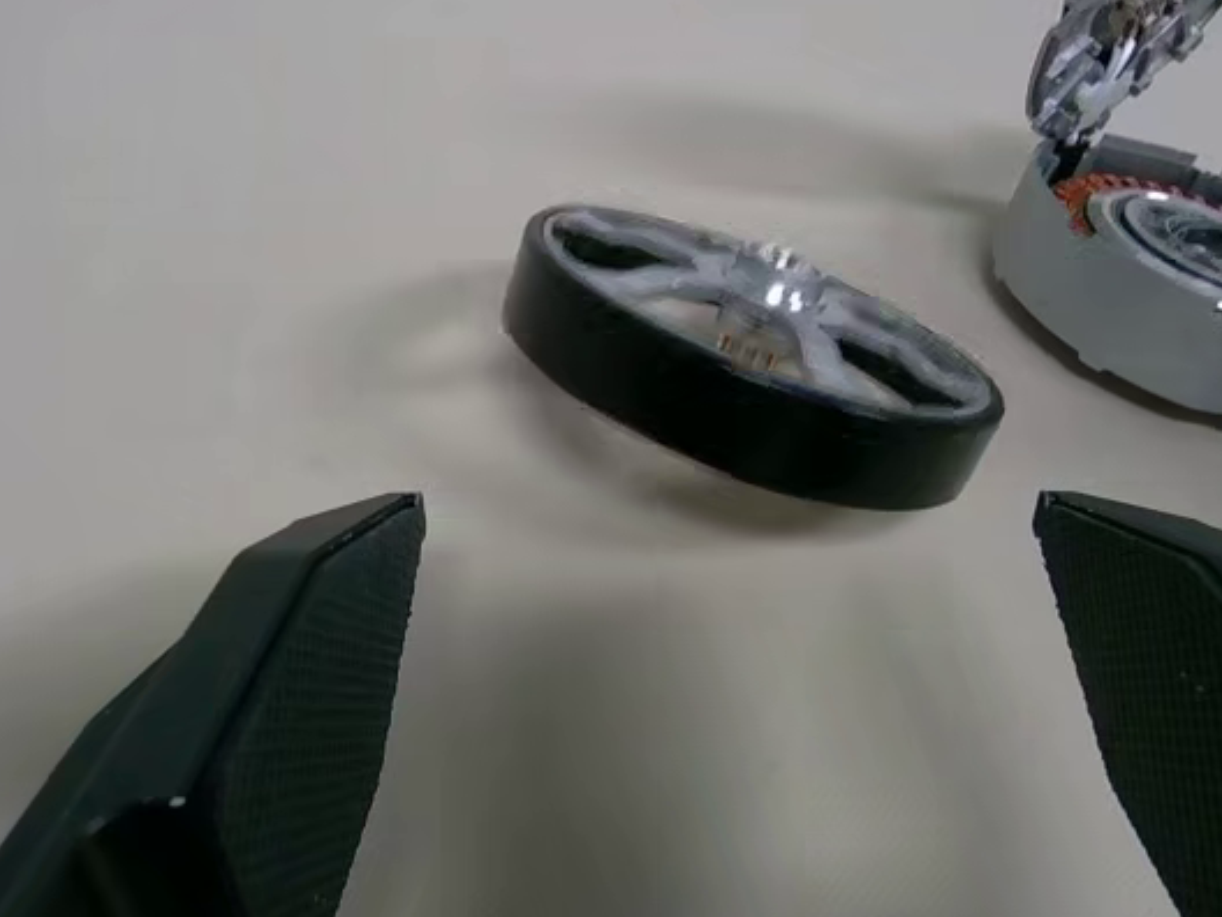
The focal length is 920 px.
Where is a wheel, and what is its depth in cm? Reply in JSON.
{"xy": [649, 323], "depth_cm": 12.4}
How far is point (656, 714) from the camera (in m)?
0.118
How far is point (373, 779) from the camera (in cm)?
8.3
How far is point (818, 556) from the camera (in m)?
0.148
